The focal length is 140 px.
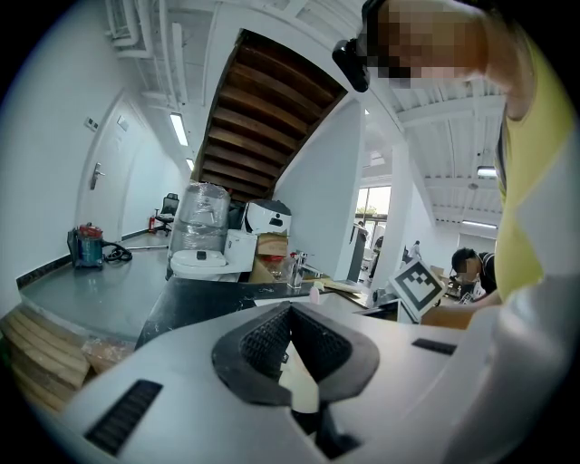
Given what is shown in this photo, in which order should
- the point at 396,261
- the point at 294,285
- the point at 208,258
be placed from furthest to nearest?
the point at 396,261, the point at 208,258, the point at 294,285

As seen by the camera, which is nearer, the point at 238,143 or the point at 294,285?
the point at 294,285

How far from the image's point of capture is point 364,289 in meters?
0.755

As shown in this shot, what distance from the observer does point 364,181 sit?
246.76 inches

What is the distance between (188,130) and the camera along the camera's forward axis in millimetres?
2321

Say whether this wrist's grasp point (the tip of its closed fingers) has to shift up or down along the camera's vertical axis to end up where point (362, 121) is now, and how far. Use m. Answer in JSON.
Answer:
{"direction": "up", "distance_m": 1.237}

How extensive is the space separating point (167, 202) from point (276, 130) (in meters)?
4.005

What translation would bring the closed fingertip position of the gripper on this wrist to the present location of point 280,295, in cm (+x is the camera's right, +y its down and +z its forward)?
(-4.5, 19.1, 39.9)

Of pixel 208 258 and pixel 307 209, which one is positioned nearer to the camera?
pixel 208 258

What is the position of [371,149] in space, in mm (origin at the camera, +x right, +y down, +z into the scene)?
(2596, -2713, 3590)

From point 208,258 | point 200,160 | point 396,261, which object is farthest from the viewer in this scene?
point 200,160

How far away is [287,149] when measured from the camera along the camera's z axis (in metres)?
1.837

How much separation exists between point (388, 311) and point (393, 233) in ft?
5.749

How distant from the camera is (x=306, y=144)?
6.178 ft

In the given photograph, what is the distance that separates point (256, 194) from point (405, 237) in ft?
8.154

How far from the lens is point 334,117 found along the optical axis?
141.4 centimetres

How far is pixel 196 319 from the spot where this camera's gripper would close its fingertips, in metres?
0.334

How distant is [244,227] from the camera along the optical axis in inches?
61.02

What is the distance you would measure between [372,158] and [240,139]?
5.165 m

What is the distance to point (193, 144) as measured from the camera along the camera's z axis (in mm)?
2932

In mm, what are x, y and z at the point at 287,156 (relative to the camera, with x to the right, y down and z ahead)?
(-33, -1201, 1952)

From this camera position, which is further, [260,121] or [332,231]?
[260,121]

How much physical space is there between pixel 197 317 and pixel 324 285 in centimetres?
59.8

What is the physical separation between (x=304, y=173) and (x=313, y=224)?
78.8cm

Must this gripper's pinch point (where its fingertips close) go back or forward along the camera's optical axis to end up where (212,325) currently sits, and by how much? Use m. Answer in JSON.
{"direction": "back", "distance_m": 0.039}

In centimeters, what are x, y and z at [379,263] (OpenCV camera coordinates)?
(113.9, 37.8, 154.5)

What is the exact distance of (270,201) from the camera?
1572mm
